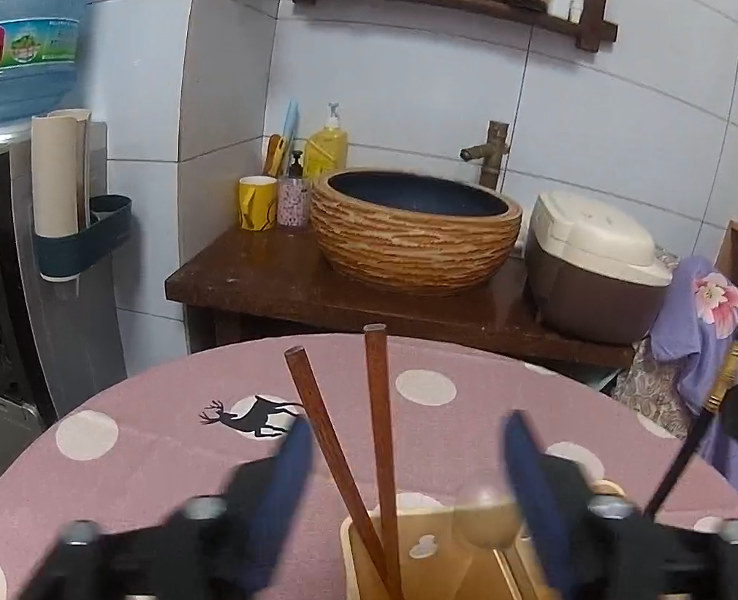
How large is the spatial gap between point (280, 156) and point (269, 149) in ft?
0.115

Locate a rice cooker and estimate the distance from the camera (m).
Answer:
[597, 270], 0.570 m

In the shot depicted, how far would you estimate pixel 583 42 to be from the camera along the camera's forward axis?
800mm

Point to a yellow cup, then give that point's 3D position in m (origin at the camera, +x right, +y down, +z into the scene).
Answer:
[257, 202], at (-0.237, -0.204, 0.911)

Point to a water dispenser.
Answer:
[6,253]

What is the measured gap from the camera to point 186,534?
0.068 metres

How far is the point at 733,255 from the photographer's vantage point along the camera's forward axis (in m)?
0.933

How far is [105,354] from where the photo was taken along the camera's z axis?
78.1 cm

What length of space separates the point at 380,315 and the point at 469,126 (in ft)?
1.835

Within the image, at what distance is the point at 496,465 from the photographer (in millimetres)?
403

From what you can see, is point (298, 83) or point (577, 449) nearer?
point (577, 449)

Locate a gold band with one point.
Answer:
(725, 378)

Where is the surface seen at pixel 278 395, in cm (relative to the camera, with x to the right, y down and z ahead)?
(-9.8, 10.1, 46.9)

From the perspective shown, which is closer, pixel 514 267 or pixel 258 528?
pixel 258 528

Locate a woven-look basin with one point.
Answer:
(415, 232)

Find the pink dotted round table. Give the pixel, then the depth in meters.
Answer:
(152, 460), 0.358 meters

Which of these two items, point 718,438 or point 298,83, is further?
point 298,83

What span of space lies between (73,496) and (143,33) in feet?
2.208

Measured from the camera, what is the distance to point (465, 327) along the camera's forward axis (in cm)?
65.1

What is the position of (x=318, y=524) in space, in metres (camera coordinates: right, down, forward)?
(-0.043, 0.179, 0.327)

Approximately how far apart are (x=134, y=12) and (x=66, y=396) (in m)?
0.665

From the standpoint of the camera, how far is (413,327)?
2.164 feet

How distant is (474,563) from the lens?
0.193 m
